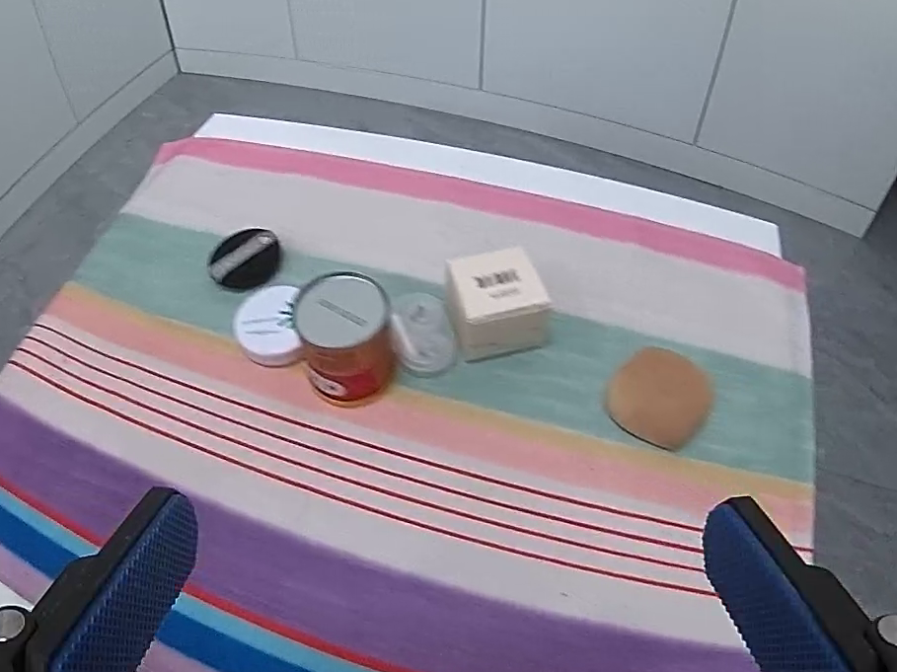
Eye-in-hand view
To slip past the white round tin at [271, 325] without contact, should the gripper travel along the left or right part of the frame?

right

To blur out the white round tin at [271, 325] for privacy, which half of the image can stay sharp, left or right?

right

